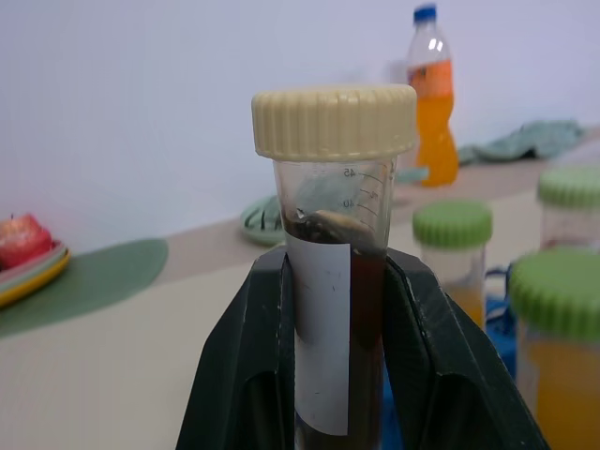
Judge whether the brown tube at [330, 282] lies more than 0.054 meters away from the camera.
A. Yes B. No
A.
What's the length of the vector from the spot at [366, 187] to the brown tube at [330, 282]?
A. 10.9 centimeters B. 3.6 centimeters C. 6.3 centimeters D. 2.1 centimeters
D.
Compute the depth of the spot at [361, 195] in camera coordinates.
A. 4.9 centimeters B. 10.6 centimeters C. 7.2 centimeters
C.
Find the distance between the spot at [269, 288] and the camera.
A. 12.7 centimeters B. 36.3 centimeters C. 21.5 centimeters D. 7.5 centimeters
D.
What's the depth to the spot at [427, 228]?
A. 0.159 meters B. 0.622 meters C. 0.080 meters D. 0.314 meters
A.
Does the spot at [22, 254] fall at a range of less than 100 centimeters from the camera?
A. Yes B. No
A.
